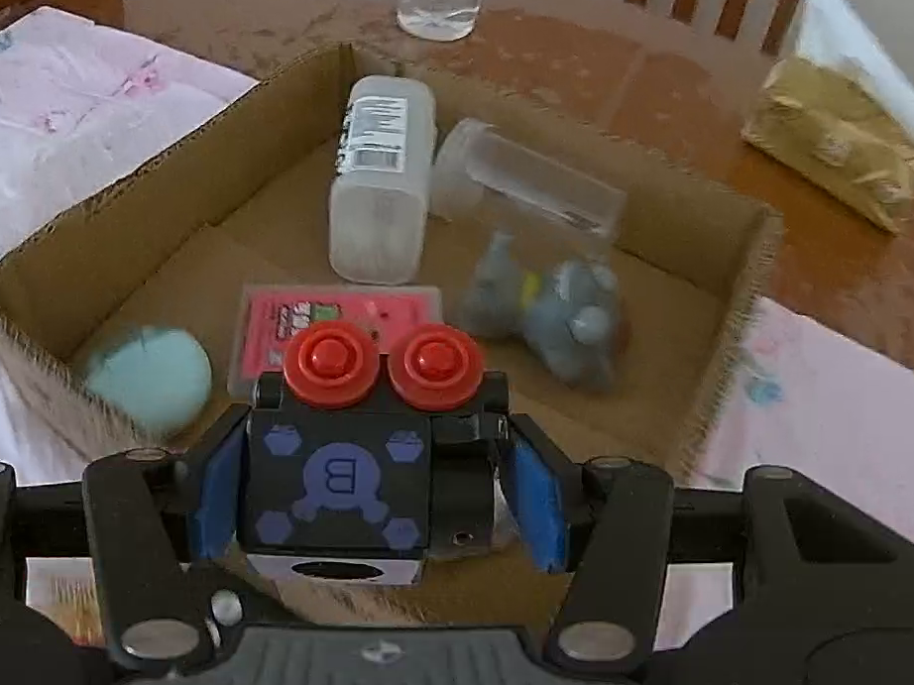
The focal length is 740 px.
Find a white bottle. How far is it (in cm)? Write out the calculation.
Position in the image: (382, 180)
Edges: (335, 175), (430, 185)
Size in pixels = sqrt((430 - 335)^2 + (185 - 175)^2) = 96 px
True size ≈ 4.0 cm
Distance = focal length * true size / size in pixels = 740 * 4.0 / 96 = 30.8 cm
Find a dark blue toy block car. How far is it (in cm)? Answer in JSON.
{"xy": [342, 483], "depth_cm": 12.0}
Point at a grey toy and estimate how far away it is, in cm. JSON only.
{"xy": [555, 309], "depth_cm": 29.2}
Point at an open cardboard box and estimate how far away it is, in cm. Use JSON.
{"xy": [732, 327], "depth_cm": 26.8}
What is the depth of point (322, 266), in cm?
35.3
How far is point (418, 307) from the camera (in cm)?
31.3
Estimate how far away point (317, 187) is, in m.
0.393
